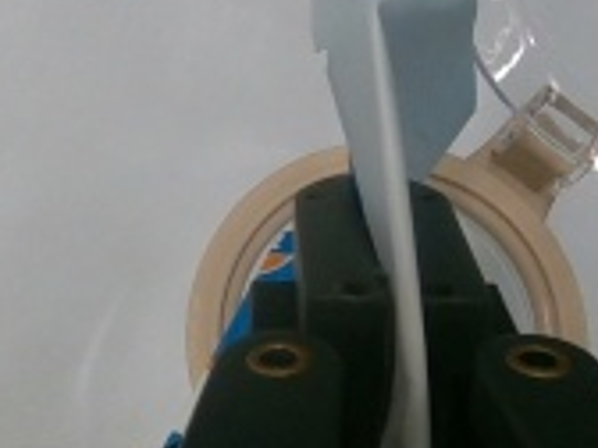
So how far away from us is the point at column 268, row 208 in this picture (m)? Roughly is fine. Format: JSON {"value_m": 0.16}
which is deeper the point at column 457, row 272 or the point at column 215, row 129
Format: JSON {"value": "point at column 215, row 129"}
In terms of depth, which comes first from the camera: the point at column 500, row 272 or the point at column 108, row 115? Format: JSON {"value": "point at column 500, row 272"}
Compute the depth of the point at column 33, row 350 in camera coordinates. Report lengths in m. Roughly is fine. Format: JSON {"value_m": 0.24}
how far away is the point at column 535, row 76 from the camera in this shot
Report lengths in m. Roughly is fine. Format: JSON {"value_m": 0.15}
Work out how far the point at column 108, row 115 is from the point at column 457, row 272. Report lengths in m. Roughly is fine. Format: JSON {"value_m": 0.19}
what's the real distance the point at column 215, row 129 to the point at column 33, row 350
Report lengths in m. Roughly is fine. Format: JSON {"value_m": 0.09}
